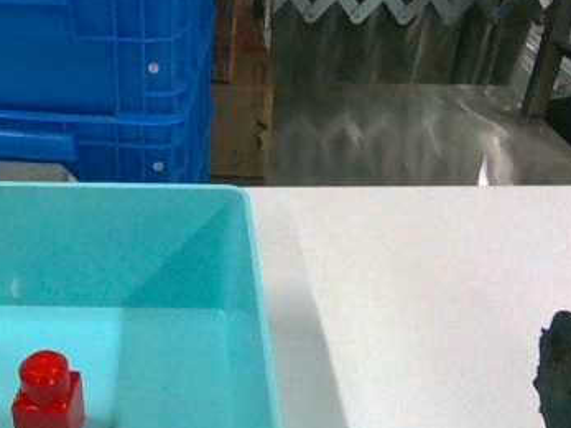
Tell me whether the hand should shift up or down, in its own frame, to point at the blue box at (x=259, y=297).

Down

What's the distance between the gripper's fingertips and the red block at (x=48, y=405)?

About 11.2 in

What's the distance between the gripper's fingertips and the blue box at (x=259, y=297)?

About 9.5 in

